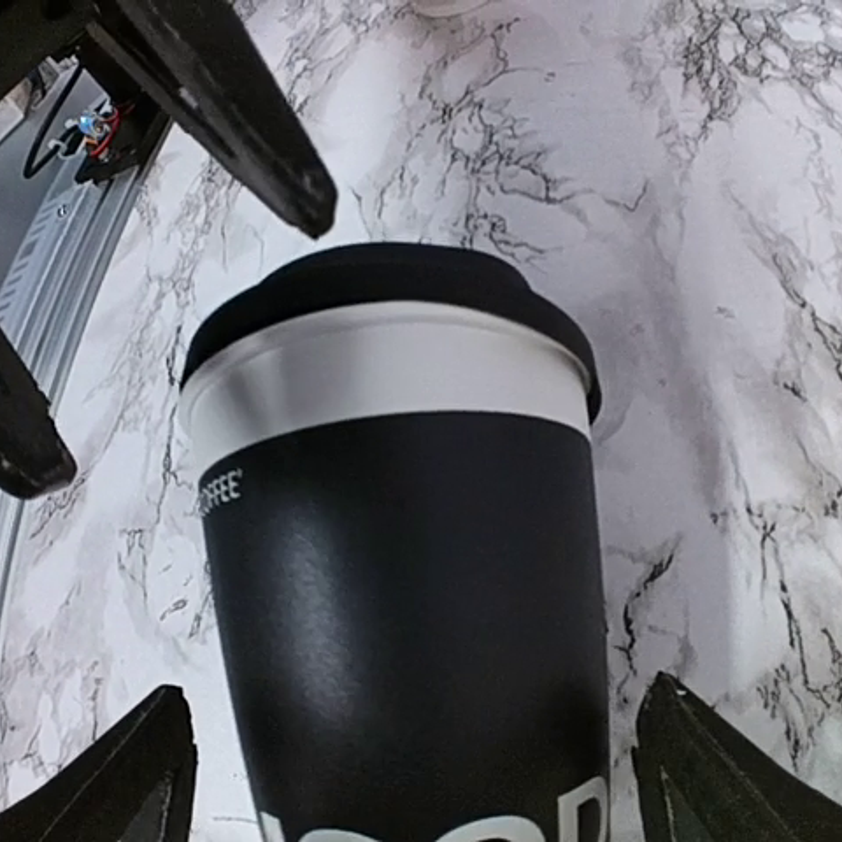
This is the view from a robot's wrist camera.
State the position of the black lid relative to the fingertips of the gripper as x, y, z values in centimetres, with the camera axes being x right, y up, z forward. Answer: (-0.7, 7.3, -0.5)
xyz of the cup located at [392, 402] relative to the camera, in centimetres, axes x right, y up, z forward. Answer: (-0.2, 0.2, 8.4)
